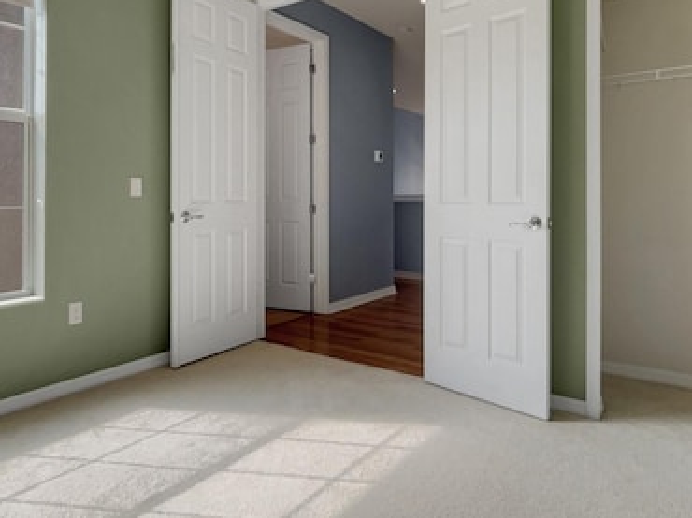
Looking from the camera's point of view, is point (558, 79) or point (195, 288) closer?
point (558, 79)

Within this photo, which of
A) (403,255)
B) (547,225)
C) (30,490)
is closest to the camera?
(30,490)

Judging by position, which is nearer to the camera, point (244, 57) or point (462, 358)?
point (462, 358)

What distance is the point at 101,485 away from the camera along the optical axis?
2.01m

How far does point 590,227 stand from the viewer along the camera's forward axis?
99.2 inches

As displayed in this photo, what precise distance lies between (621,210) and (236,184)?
249cm

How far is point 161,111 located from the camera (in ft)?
10.6

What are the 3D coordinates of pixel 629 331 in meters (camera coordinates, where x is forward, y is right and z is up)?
(3.19, 1.67, -0.41)

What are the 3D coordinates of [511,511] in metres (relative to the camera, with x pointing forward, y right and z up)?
(1.84, 0.54, -0.82)

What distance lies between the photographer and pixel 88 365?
9.84 feet

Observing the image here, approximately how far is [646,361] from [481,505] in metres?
1.83

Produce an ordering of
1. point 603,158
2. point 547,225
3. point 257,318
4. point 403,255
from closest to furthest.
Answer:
point 547,225 < point 603,158 < point 257,318 < point 403,255

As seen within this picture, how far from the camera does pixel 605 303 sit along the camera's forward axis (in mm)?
3250

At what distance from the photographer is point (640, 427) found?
250 centimetres

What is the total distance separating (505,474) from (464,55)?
6.47 feet

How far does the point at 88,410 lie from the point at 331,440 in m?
1.25

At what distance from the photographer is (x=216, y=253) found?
3554mm

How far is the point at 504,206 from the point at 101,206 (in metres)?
2.20

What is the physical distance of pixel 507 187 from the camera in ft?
8.49

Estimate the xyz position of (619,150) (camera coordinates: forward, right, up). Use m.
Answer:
(3.08, 1.63, 0.66)

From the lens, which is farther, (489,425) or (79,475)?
(489,425)

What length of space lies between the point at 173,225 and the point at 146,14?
1.30 meters

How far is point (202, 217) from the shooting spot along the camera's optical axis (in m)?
3.44
